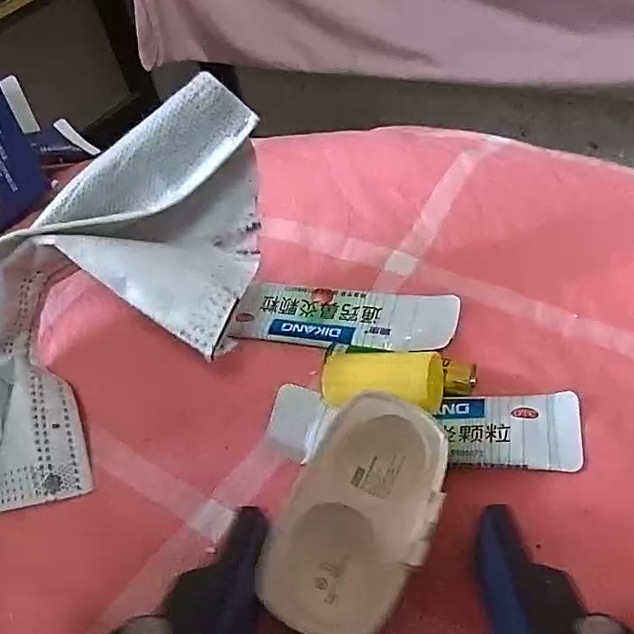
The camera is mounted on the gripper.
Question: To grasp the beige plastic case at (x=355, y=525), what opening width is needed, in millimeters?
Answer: The beige plastic case at (x=355, y=525): about 30 mm.

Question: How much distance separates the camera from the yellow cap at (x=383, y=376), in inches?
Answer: Looks like 5.4 in.

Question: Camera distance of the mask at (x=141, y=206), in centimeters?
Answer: It's about 13.8 cm away.

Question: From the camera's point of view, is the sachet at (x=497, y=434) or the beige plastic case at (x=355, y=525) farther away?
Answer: That would be the sachet.

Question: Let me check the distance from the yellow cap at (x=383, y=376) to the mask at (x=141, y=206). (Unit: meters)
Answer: Around 0.080 m, point to point.

